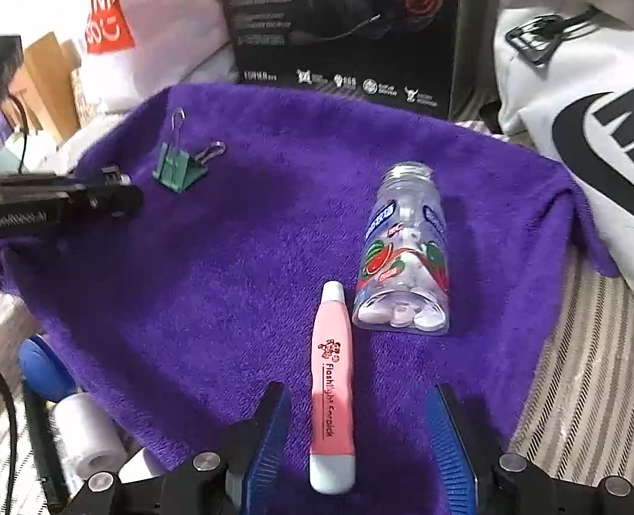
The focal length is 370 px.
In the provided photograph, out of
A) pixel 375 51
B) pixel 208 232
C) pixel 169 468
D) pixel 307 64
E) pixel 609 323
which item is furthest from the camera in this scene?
pixel 307 64

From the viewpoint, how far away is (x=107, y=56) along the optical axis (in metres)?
0.279

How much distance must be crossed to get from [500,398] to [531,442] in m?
0.041

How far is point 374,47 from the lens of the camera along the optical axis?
236 millimetres

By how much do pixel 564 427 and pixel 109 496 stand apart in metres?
0.160

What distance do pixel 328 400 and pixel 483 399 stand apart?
0.056 metres

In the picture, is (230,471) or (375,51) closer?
(230,471)

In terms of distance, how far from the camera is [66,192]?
175 millimetres

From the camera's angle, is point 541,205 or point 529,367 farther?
point 541,205

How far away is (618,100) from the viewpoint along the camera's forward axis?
108 millimetres

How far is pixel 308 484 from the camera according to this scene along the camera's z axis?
0.379 feet

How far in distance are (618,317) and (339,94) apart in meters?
0.260

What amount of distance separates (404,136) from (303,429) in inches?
6.41

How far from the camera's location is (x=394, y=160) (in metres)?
0.207

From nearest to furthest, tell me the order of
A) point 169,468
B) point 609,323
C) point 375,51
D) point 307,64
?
point 169,468 < point 609,323 < point 375,51 < point 307,64

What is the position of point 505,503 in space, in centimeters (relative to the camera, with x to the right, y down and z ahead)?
(3.8, 5.0, 5.5)

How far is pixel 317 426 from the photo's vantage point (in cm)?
12.0

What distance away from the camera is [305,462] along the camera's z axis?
4.79 inches

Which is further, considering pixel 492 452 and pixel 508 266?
pixel 508 266

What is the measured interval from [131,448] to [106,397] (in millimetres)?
39

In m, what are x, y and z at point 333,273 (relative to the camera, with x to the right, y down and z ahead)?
(0.008, 0.008, 0.173)

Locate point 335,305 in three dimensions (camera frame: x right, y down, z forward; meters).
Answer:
(0.008, 0.020, 0.150)

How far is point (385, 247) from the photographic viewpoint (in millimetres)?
139
